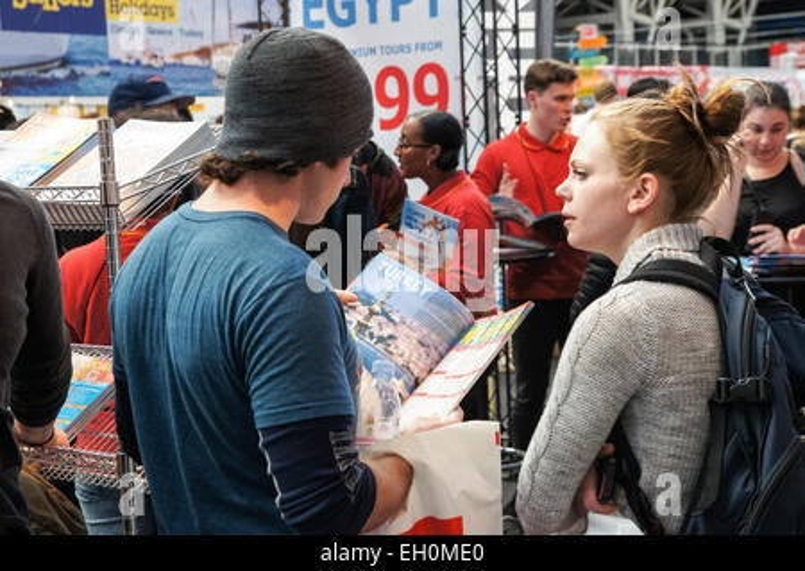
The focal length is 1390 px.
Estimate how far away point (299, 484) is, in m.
1.86
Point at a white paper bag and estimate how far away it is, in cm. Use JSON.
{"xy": [449, 482], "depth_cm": 203.8}
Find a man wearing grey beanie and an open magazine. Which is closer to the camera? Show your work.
Man wearing grey beanie: pixel (254, 315), depth ≈ 187.3 cm
Open magazine: pixel (419, 342), depth ≈ 225.8 cm
Comparison: 187.3 < 225.8
Answer: man wearing grey beanie
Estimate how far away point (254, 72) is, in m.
1.96
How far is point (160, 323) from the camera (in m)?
1.99
